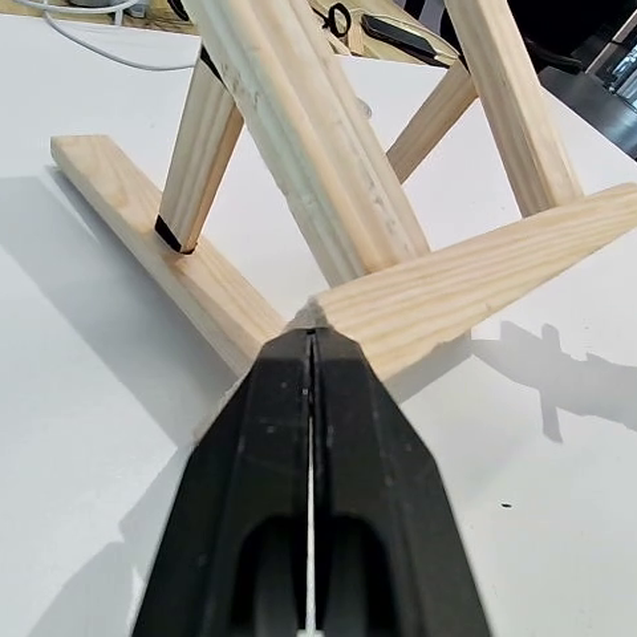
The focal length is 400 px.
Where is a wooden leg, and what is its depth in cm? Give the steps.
Location: (542, 175)
Opposite edges: (484, 110), (540, 89)
Apparent size = sqrt((540 - 484)**2 + (110 - 89)**2) = 60 px
Actual size ~ 2.8 cm
Depth = focal length * actual size / apparent size = 400 * 2.8 / 60 = 18.7 cm
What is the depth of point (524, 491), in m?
0.25
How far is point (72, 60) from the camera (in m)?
0.34
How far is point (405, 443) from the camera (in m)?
0.06
